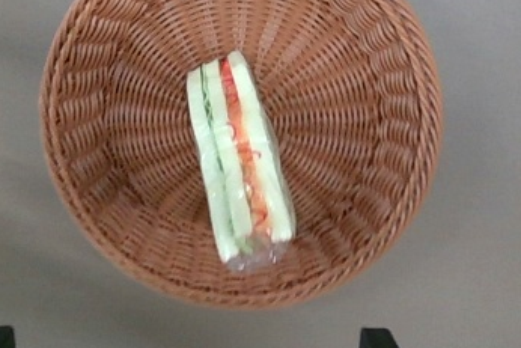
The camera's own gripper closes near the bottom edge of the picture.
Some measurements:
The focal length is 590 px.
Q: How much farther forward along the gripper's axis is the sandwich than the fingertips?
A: 235 mm.
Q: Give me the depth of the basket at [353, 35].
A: 446 mm.
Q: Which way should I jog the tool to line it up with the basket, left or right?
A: Right.
